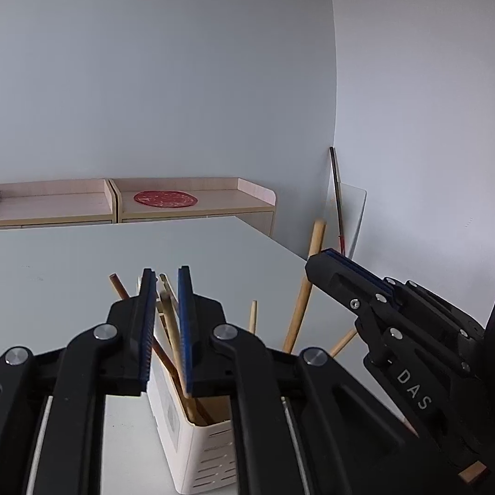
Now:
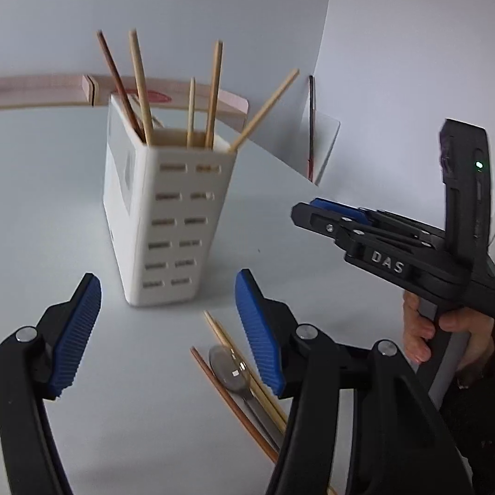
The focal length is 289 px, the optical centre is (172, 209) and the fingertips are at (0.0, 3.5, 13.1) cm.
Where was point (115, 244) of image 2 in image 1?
[160, 436]
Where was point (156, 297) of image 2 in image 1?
[205, 487]
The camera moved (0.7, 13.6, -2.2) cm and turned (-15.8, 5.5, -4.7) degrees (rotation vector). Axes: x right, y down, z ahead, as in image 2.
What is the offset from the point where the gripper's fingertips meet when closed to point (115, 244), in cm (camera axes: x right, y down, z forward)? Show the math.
Match in image 1: (160, 436)
Lens distortion: too large to triangulate
Depth ≈ 33.2 cm
Right of the camera = (x - centre x) × depth / focal length = (115 - 172) × 33.2 / 289 = -6.5 cm
Down from the camera = (y - centre y) × depth / focal length = (244 - 209) × 33.2 / 289 = 4.0 cm
Offset = (right, down, depth) - fingertips = (-6.5, 4.0, 33.2) - (0.0, 3.5, 13.1) = (-6.5, 0.5, 20.1) cm
Is that point where the fingertips would close? no
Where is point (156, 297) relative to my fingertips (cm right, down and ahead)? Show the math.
Match in image 1: (205, 487)
Lens distortion: too large to triangulate
Depth ≈ 28.5 cm
Right of the camera ≈ -1.6 cm
Down from the camera ≈ 8.9 cm
Offset = (right, down, depth) - fingertips = (-1.6, 8.9, 28.5) - (0.0, 3.5, 13.1) = (-1.6, 5.4, 15.4) cm
Is that point where the fingertips would close? no
